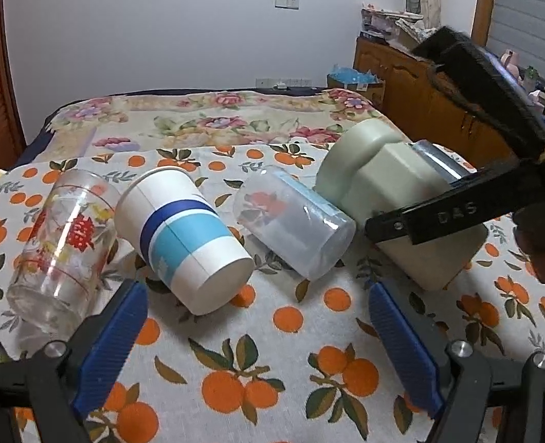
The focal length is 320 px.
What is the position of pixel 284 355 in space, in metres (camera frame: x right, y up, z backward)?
(0.008, -0.084, -0.185)

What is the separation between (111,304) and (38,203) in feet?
0.800

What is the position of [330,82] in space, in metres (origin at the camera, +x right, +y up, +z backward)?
(0.389, 0.911, -1.915)

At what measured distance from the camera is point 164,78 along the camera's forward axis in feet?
6.014

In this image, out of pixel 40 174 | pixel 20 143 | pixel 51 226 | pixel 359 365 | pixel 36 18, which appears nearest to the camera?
pixel 51 226

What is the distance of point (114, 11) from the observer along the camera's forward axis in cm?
142.3

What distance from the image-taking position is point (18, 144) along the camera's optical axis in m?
0.870

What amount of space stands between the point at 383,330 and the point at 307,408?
9.1cm

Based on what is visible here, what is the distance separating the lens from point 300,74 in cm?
210.6

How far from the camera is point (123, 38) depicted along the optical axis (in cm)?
155.8

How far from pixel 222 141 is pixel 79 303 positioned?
2.754 ft

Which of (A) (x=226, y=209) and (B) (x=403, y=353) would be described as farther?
(A) (x=226, y=209)

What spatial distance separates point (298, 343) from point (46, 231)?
0.174 meters

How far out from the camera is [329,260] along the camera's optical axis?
227 millimetres

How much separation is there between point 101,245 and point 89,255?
0.052 ft

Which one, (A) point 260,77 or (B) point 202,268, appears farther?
(A) point 260,77

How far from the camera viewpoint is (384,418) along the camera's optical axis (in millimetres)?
155

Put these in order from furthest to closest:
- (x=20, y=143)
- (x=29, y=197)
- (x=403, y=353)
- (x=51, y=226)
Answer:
(x=20, y=143)
(x=29, y=197)
(x=51, y=226)
(x=403, y=353)

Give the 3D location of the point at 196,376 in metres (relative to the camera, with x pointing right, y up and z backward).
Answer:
(-0.043, -0.092, -0.166)

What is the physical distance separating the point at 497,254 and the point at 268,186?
10.32 inches

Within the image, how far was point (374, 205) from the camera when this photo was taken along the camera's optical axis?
22.5cm

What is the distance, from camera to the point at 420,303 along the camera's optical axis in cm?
22.6
